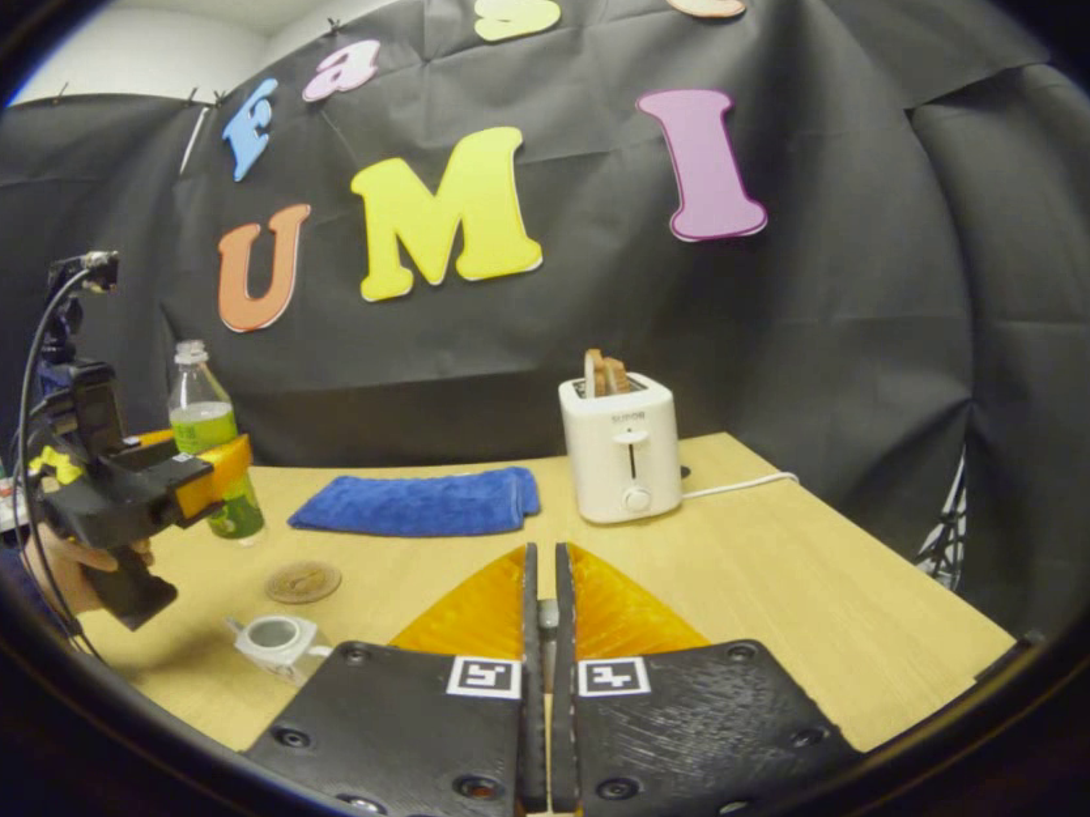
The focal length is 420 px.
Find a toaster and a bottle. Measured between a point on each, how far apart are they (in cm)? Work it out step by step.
Toaster: at (618, 426), depth ≈ 42.2 cm
Bottle: at (200, 430), depth ≈ 21.7 cm
Offset in the image plane ≈ 31.7 cm
Depth offset = 42.2 − 21.7 = 20.5 cm
Total distance = √(offset in the image plane² + depth offset²) = √(31.7² + 20.5²) = 37.8 cm
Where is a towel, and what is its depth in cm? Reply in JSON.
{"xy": [462, 505], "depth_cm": 51.7}
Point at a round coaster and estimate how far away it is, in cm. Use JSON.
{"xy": [305, 581], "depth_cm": 34.0}
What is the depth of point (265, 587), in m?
0.317
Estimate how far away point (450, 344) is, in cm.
68.8
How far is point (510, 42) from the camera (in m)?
0.660
